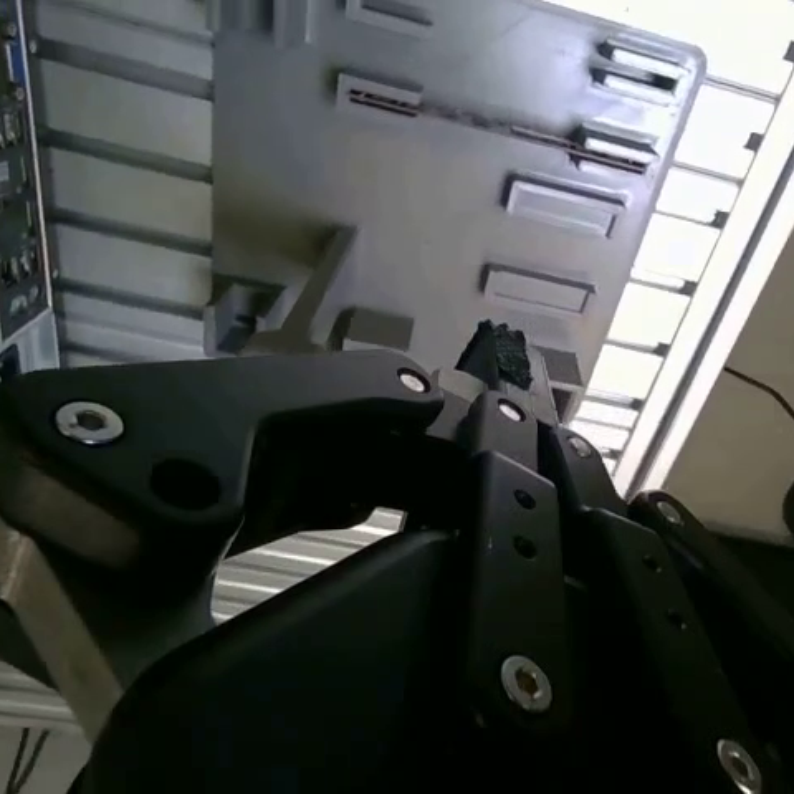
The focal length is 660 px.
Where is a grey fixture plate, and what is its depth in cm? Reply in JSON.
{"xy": [311, 164], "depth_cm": 31.7}
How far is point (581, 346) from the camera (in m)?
0.370
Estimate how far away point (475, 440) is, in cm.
10.8
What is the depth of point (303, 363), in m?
0.101
